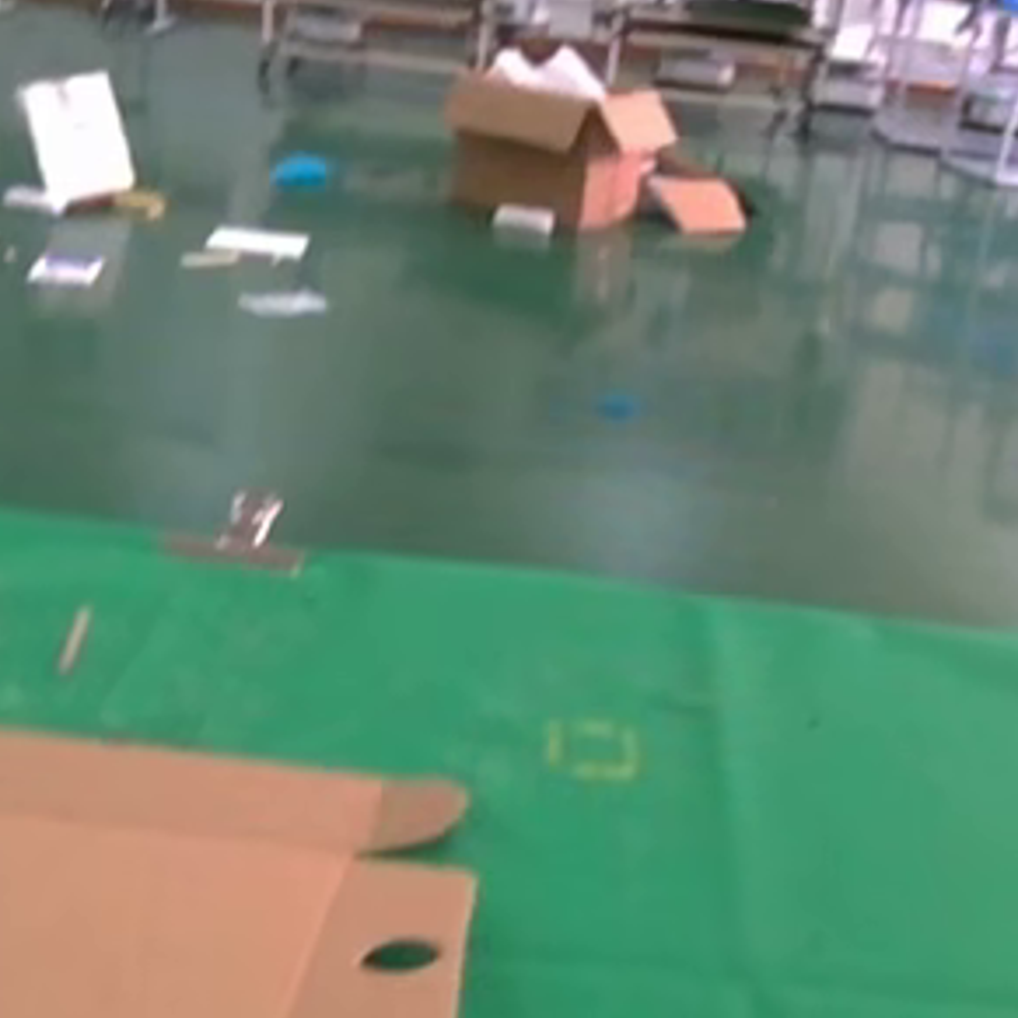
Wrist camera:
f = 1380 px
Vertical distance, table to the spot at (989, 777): 0 inches
